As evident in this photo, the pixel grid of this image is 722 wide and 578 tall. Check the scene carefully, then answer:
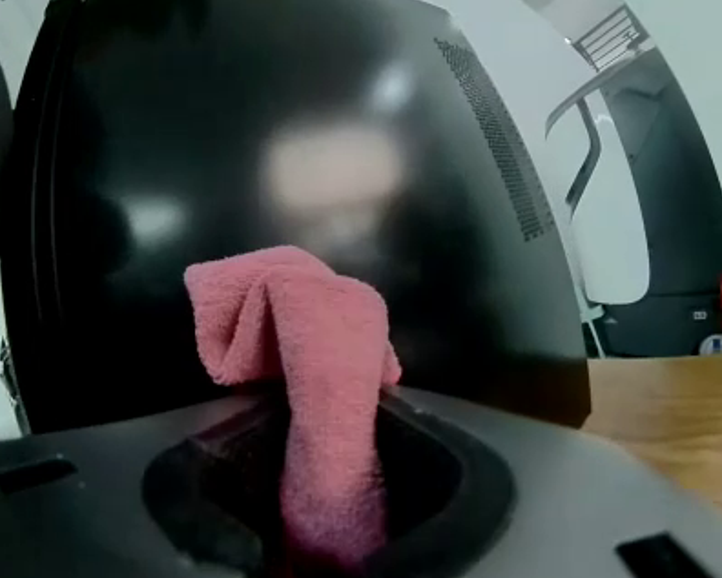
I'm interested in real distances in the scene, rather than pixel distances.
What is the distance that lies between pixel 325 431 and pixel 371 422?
0.017m

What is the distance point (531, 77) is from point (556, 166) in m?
0.925

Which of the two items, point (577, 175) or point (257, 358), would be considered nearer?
point (257, 358)

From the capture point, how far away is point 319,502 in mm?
82

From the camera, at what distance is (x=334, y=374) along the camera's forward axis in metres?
0.091

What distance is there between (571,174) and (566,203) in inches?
5.43

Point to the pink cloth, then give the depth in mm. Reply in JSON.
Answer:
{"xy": [288, 319], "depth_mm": 94}

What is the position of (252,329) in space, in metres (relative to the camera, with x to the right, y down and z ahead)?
(-0.040, 0.016, 0.099)

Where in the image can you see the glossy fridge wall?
(281, 135)

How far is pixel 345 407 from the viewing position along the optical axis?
9.1cm

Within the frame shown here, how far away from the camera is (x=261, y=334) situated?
99 millimetres

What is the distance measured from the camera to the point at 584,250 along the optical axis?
40.06 inches

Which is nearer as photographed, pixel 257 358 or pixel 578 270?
pixel 257 358

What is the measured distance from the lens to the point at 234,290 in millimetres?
100

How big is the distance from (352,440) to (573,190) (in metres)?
1.315

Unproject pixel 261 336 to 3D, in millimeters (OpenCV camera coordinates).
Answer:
(-37, 18, 99)

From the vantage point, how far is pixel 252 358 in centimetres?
10.0

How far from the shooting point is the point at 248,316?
0.323 ft
